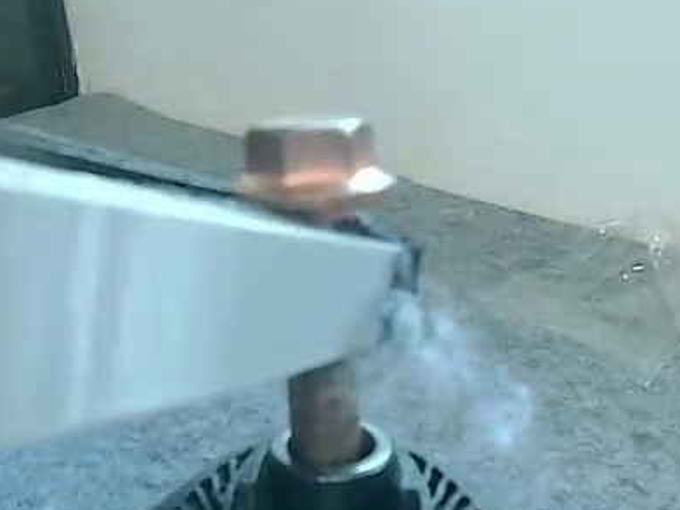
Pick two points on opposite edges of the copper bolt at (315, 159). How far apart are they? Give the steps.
Real size ≈ 1.2 cm
Opposite edges: (315, 120), (315, 214)
Size in the image = 214 − 120 = 94 px
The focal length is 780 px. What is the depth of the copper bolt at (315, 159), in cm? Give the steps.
Distance = focal length × real size / size in the image = 780 × 1.2 / 94 = 10.0 cm
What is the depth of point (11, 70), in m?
0.72
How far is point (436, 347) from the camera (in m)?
0.39
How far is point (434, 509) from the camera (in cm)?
10.5
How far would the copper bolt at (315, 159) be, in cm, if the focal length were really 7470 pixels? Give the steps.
Distance = focal length × real size / size in the image = 7470 × 1.2 / 94 = 95.4 cm
